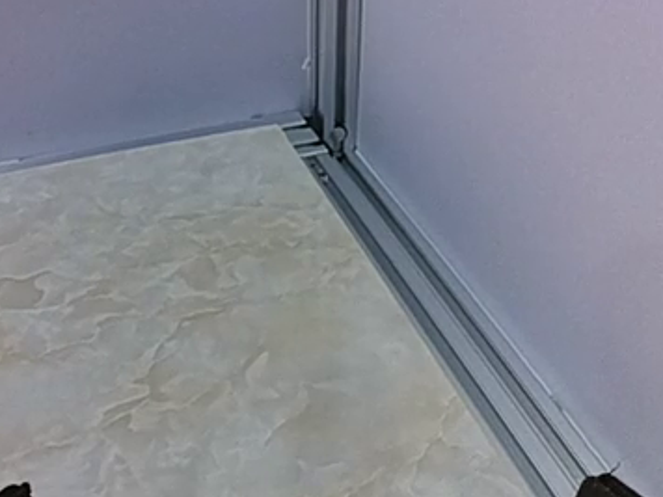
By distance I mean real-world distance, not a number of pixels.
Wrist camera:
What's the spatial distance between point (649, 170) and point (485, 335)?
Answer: Close to 12.4cm.
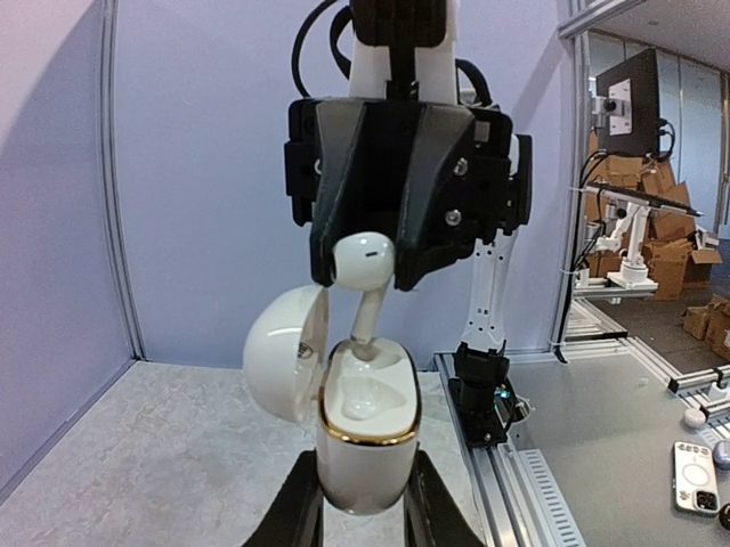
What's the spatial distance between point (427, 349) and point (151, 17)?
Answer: Close to 98.7cm.
